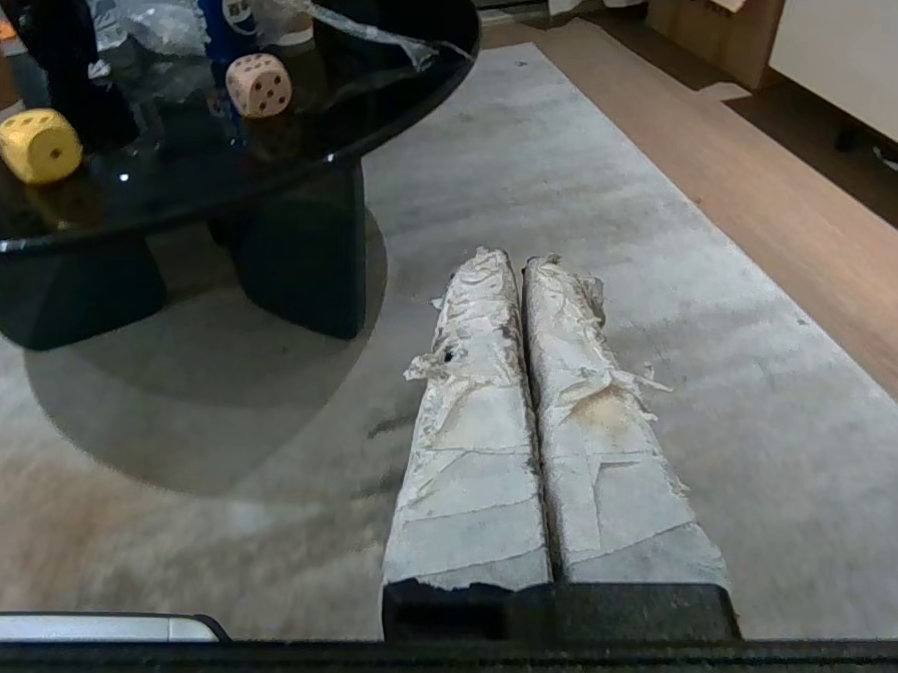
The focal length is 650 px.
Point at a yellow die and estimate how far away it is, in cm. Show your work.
Location: (38, 143)
Edge pixels: (22, 112), (56, 180)
Size in the image = √((56 - 22)² + (180 - 112)²) = 76 px
Real size ≈ 6.6 cm
Depth = focal length × real size / size in the image = 650 × 6.6 / 76 = 56.4 cm
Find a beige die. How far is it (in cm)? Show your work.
Location: (261, 88)
Edge pixels: (249, 55), (269, 115)
Size in the image = √((269 - 249)² + (115 - 55)²) = 63 px
Real size ≈ 6.1 cm
Depth = focal length × real size / size in the image = 650 × 6.1 / 63 = 62.9 cm
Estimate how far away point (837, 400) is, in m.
0.92
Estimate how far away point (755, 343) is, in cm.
100.4
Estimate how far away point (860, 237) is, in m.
1.20
